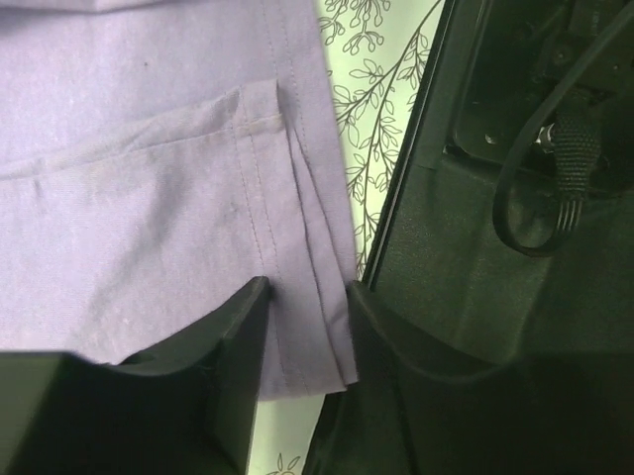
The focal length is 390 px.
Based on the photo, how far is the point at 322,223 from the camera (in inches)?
6.04

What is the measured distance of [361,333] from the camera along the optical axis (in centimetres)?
11.1

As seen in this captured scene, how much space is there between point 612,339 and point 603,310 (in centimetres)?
1.2

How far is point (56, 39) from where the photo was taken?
6.26 inches

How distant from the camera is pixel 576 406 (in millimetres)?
31

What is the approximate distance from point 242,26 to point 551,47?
11.8 centimetres

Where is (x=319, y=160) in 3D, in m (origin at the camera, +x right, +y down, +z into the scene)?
(0.004, -0.032, 0.154)

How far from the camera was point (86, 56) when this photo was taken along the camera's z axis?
0.16 metres

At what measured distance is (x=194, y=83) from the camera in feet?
0.51

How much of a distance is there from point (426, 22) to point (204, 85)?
9.1 cm

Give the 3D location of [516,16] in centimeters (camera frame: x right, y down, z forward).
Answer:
(7.8, -8.5, 14.4)

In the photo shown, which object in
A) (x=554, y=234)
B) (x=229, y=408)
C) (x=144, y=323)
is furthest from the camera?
(x=144, y=323)

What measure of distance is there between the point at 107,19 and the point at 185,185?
0.08 meters

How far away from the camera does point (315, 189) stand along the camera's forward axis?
15.4 cm

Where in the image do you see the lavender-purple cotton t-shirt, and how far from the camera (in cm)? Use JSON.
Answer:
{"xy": [129, 198], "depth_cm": 15.8}

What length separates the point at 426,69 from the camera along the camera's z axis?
150 mm

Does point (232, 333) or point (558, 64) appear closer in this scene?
point (232, 333)

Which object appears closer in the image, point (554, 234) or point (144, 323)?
point (554, 234)
